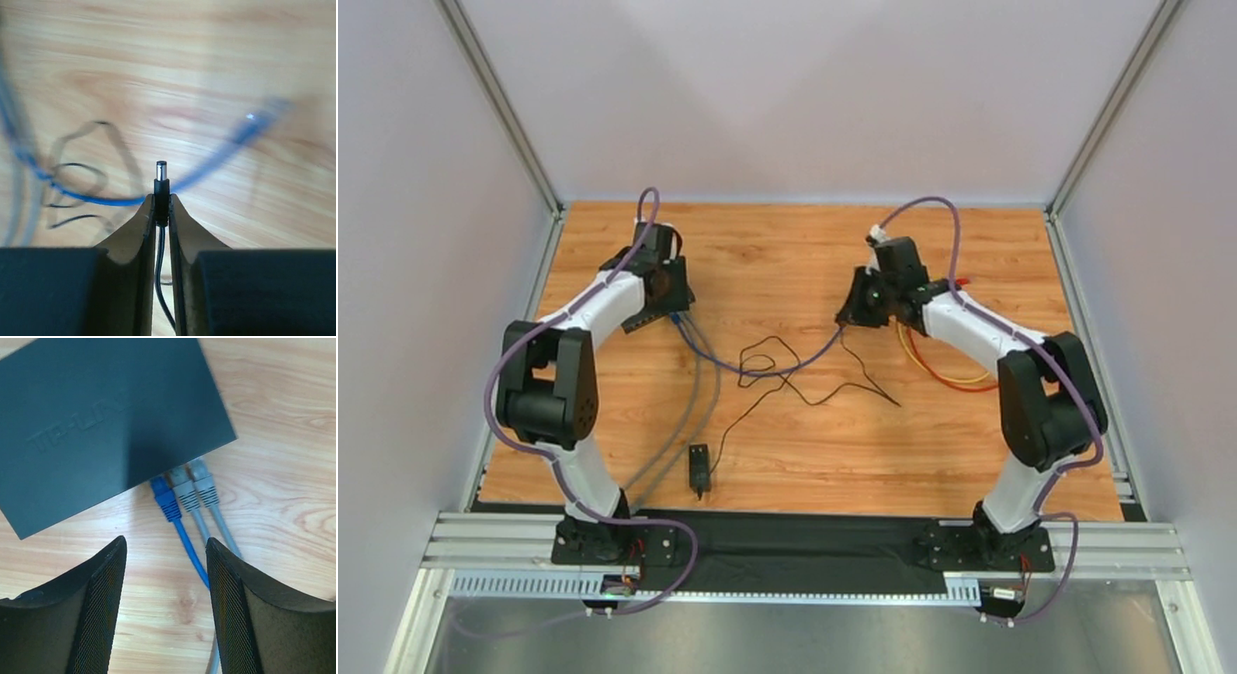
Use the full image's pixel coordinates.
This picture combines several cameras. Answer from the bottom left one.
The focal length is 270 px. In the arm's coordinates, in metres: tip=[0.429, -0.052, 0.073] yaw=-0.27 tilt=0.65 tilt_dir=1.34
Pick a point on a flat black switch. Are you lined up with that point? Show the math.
Flat black switch: pixel (86, 422)
Where the gripper would land, going straight down: (168, 523)
Offset right in the image ≈ -0.049 m
Offset up in the image ≈ 0.066 m
Image right, in the arm's axes = (cos(yaw), sin(yaw)) = (cos(-0.27), sin(-0.27)) = (0.964, -0.267)
Image up, in the arm's axes = (-sin(yaw), cos(yaw)) = (0.267, 0.964)
Move = offset right × image right + offset up × image up = -0.049 × (0.964, -0.267) + 0.066 × (0.267, 0.964) = (-0.030, 0.077) m
Goal = tip + move = (0.429, -0.052) + (-0.030, 0.077) = (0.399, 0.025) m
Length of the move = √((-0.030)² + 0.077²) = 0.083 m
Lined up (within 0.02 m)? 0.083 ≥ 0.02, so no
